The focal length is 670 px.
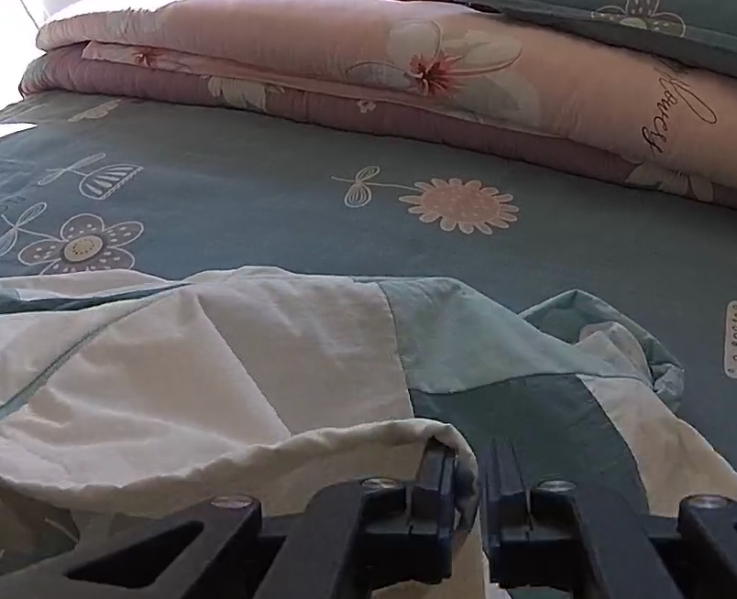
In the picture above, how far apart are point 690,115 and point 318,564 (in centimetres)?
86.7

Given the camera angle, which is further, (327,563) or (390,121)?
(390,121)

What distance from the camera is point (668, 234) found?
0.783m

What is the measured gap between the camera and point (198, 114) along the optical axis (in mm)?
1159

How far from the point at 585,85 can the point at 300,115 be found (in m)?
0.475

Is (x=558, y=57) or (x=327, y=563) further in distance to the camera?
(x=558, y=57)

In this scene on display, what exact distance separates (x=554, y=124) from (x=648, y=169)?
0.146 metres

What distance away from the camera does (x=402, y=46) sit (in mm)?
956

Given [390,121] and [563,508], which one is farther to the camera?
[390,121]

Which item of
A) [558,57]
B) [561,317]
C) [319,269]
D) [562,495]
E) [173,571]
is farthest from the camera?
[558,57]

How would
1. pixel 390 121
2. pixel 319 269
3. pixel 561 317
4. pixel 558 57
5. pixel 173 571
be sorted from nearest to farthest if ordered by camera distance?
pixel 173 571, pixel 561 317, pixel 319 269, pixel 558 57, pixel 390 121

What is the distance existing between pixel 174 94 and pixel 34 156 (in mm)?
300

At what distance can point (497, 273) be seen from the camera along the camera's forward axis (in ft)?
2.337

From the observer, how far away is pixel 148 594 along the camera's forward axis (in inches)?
2.64

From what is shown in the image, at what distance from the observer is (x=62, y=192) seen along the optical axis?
0.904 metres

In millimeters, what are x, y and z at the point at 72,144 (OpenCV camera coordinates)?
(-507, -257, 1063)

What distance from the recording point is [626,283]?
69.4 centimetres

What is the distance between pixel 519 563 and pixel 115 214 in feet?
2.757

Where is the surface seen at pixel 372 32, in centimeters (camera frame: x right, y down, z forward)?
(-0.2, -40.3, 98.2)

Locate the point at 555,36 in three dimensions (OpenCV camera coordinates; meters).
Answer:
(0.262, -0.383, 0.911)

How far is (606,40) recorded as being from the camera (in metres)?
0.897

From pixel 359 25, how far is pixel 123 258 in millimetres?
520

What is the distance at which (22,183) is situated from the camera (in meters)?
0.946
